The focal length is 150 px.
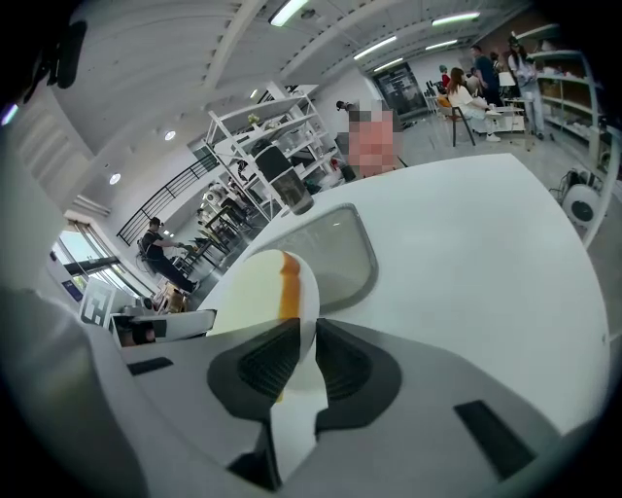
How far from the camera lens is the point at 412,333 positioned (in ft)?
0.360

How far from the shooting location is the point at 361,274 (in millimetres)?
185

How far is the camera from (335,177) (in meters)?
2.772

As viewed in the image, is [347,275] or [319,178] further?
[319,178]

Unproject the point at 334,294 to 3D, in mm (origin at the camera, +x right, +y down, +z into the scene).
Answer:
(33, 62, 188)

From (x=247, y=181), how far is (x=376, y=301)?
7.865ft

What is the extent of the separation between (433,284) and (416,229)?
93 mm

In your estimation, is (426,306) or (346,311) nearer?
(426,306)

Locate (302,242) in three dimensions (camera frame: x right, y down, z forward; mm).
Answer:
(-17, -10, 335)

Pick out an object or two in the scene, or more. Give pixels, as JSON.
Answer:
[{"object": "bread", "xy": [249, 293]}]

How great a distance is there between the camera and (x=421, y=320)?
11.3 cm

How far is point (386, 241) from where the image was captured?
20.6 centimetres

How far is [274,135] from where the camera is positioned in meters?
2.051

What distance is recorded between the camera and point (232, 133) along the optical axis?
71.76 inches

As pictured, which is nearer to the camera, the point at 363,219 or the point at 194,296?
the point at 363,219

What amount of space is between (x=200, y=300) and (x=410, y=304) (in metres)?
2.734

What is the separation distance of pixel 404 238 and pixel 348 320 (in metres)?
0.137

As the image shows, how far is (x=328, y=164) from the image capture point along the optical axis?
3.123m
